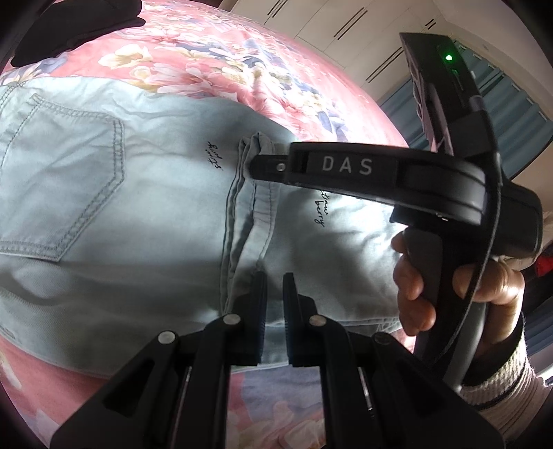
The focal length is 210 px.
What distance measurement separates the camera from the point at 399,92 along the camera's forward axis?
7.014 feet

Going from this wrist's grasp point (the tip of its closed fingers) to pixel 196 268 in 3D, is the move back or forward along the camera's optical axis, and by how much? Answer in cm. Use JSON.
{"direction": "back", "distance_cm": 2.0}

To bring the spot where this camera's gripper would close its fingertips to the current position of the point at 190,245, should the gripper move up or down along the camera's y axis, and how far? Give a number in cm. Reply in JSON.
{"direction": "up", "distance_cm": 2.4}

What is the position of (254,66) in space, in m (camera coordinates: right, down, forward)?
(-0.039, -0.272, 0.285)

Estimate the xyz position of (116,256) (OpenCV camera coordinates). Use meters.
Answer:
(-0.085, 0.016, 0.087)

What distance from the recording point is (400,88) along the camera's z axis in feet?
6.945

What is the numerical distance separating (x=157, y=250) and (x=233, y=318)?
0.060 m

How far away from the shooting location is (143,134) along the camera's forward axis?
118 millimetres

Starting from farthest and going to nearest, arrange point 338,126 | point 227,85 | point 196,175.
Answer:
point 338,126, point 227,85, point 196,175

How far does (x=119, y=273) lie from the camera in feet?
0.278

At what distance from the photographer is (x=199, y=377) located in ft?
0.151

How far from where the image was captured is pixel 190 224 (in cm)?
11.8

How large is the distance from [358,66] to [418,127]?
1.073 metres

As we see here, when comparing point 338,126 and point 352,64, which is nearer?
point 338,126

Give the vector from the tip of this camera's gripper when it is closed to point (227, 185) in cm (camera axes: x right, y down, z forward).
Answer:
(-3.4, -6.3, 1.1)

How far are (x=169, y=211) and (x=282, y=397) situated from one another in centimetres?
12.7

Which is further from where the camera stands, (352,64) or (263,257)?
(352,64)

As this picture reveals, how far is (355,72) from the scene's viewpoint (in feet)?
6.775

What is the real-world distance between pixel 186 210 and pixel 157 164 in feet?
0.124

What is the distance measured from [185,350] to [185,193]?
0.093 m

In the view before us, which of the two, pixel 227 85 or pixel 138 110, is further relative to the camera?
pixel 227 85

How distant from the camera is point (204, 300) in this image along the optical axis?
0.105 meters

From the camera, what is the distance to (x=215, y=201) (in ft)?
0.435

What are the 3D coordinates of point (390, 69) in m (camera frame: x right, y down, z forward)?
(1.514, -2.096, 1.953)

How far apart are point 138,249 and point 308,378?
0.125 meters

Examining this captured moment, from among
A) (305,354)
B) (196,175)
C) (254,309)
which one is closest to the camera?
(305,354)

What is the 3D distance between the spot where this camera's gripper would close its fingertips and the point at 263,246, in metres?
0.024
